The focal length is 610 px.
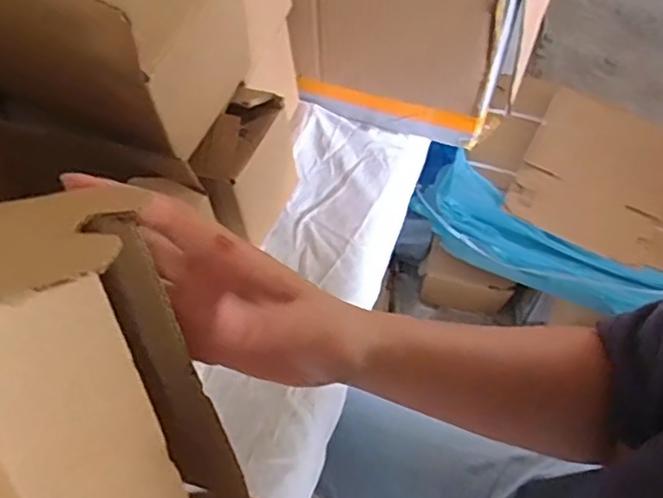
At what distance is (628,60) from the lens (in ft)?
5.488

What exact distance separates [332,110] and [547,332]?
36.8cm

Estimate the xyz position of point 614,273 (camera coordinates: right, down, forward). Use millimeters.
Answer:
(403, 35, 849)

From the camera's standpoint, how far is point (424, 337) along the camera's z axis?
33.2cm

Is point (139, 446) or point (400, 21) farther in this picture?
point (400, 21)

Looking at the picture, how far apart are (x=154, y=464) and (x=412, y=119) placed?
475 millimetres

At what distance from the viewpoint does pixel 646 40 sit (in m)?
1.702

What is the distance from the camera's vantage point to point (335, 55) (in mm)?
586

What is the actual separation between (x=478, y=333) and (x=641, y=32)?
67.88 inches

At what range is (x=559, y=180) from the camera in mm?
894

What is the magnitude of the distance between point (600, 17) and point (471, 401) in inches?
68.74

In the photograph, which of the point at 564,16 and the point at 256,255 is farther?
the point at 564,16

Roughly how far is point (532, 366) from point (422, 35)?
320 mm

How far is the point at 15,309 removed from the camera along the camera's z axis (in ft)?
0.608

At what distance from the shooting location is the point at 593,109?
956 mm

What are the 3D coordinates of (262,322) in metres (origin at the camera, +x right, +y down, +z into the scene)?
(-0.028, 0.029, 0.248)

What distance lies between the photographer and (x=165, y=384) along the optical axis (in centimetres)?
29.4

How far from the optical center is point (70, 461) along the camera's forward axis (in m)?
0.221

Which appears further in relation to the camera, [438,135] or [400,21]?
[438,135]

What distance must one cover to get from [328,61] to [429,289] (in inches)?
26.51

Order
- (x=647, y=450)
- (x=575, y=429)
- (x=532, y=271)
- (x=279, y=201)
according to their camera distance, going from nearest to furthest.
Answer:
(x=647, y=450) < (x=575, y=429) < (x=279, y=201) < (x=532, y=271)

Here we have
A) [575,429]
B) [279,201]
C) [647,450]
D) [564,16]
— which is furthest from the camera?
[564,16]

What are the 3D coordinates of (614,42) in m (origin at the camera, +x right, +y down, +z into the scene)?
(0.804, -0.587, 1.699)
